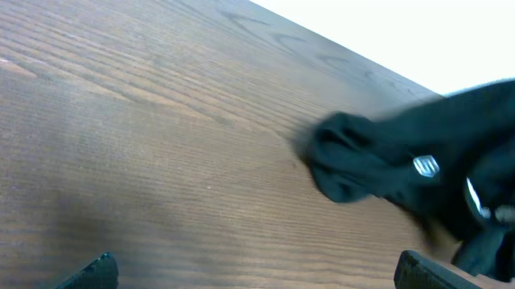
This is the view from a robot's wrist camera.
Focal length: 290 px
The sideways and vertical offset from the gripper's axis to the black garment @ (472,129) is 25.3 cm to the right and 4.0 cm down.
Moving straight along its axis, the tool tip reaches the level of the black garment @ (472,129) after 24.5 cm.
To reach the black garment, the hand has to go right.
